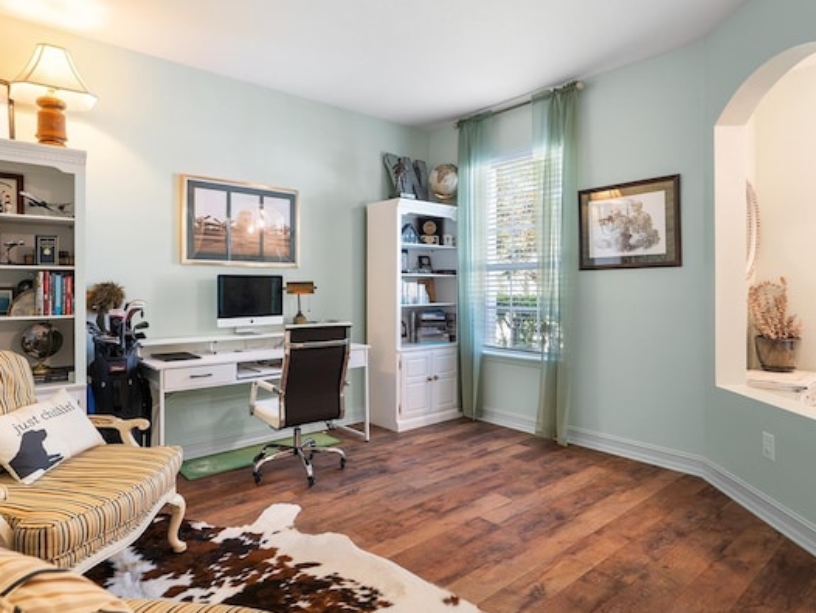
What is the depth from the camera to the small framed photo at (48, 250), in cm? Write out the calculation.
Opposite edges: (47, 235), (47, 265)
True size parallel to the image plane ≈ 17.4 cm
Size in pixels = 265 − 235 = 30 px
Focal length ≈ 510 px
Distance from the camera = focal length × true size / size in pixels = 510 × 17.4 / 30 = 295.8 cm
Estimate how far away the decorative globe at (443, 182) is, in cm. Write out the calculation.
Opposite edges: (443, 163), (443, 201)
True size parallel to the image plane ≈ 36.0 cm
Size in pixels = 201 − 163 = 38 px
Distance from the camera = focal length × true size / size in pixels = 510 × 36.0 / 38 = 483.2 cm
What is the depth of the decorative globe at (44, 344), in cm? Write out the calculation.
Opposite edges: (58, 328), (32, 368)
True size parallel to the image plane ≈ 27.8 cm
Size in pixels = √((58 − 32)² + (368 − 328)²) = 48 px
Distance from the camera = focal length × true size / size in pixels = 510 × 27.8 / 48 = 295.4 cm
